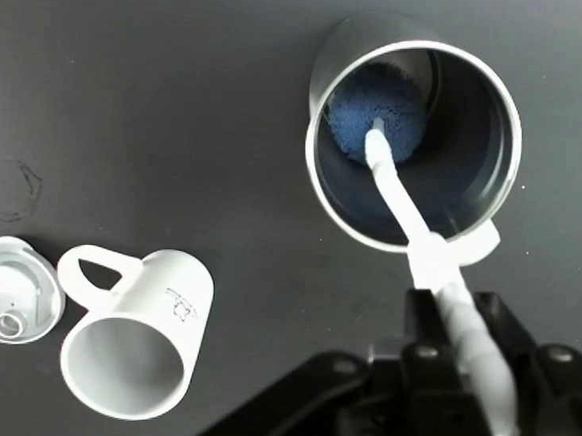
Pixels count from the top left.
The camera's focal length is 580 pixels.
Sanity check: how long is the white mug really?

Looks like 12.6 centimeters.

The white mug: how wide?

Probably around 8.6 centimeters.

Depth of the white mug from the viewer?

Estimated at 42.9 centimeters.

